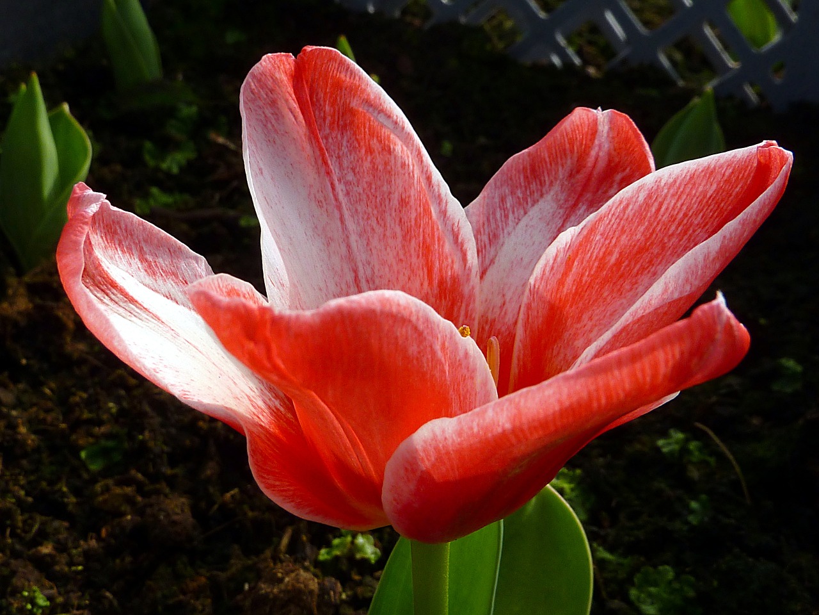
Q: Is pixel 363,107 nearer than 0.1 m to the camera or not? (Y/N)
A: N
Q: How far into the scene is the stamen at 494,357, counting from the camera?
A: I'd estimate 0.212 m.
